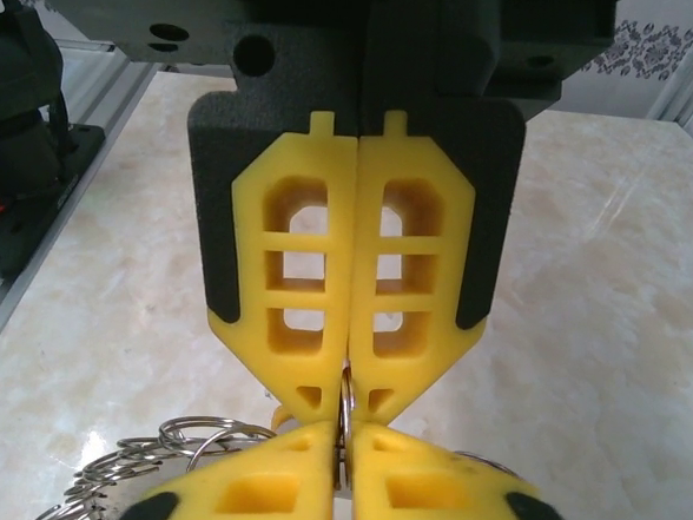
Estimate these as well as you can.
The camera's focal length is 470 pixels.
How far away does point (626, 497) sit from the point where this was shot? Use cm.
around 27 cm
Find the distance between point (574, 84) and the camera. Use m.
around 0.67 m
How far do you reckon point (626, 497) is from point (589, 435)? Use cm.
around 4 cm
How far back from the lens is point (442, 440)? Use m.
around 0.28 m
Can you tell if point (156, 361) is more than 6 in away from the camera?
yes
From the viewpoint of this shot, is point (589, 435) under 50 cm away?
yes
